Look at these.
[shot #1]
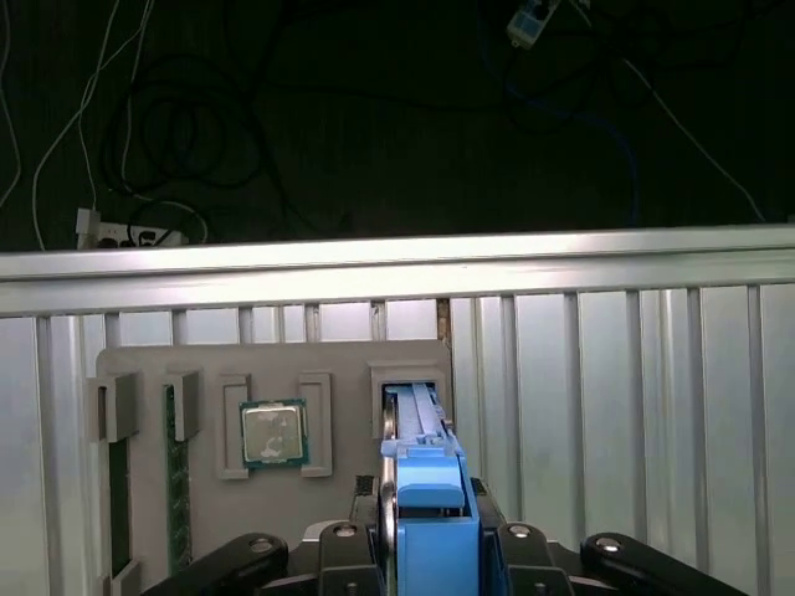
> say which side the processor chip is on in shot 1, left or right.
left
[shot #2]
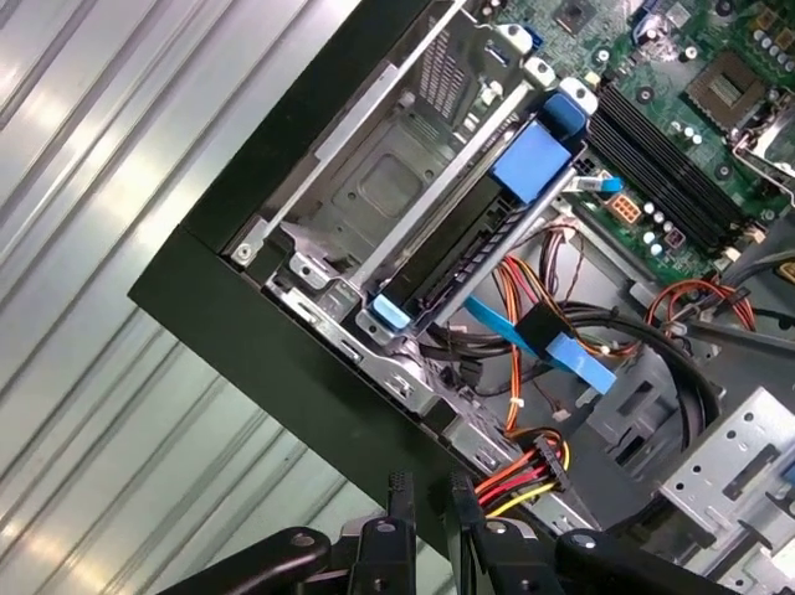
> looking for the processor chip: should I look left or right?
right
